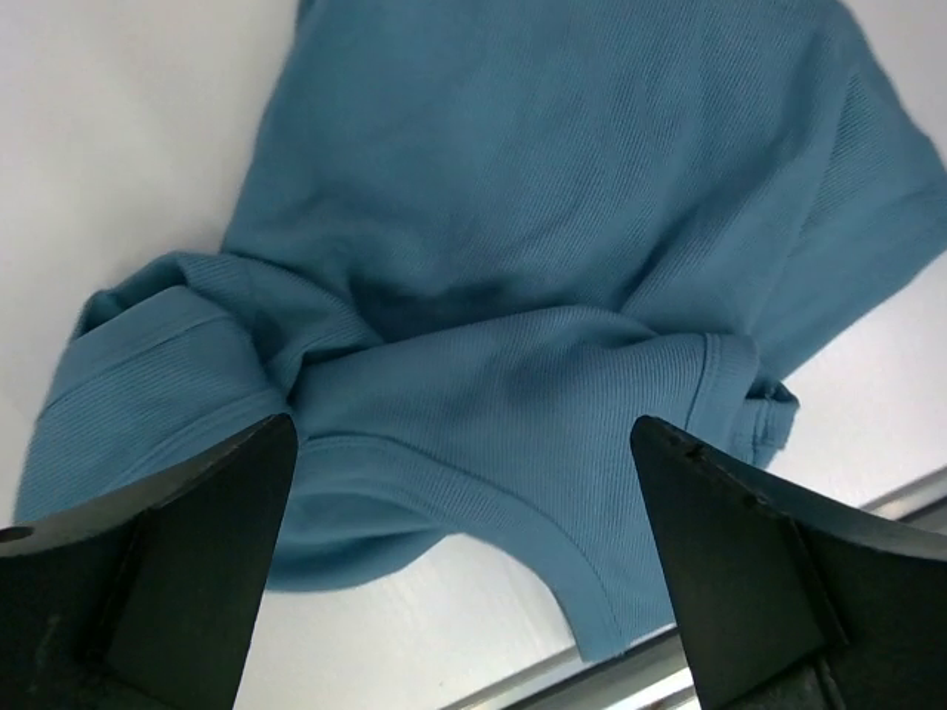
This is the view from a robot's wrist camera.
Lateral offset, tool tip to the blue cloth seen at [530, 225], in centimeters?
It comes to 2.2 centimeters right.
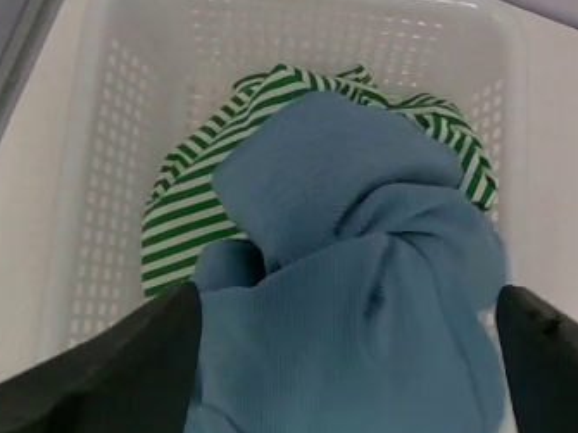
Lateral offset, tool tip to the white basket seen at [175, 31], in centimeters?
It comes to 12.1 centimeters left.
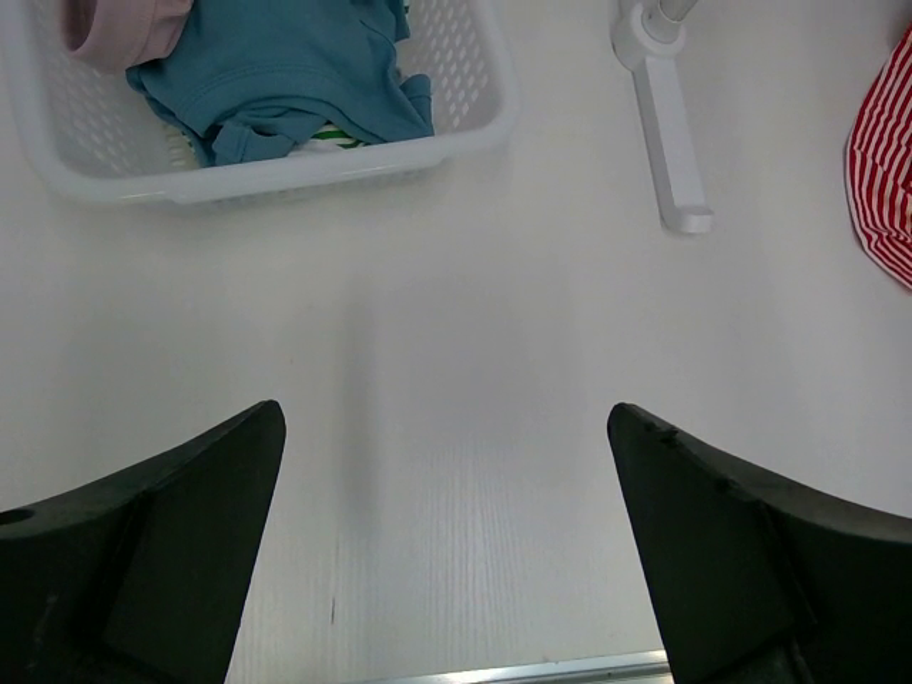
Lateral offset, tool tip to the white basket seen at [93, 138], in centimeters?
It comes to 20.4 centimeters left.
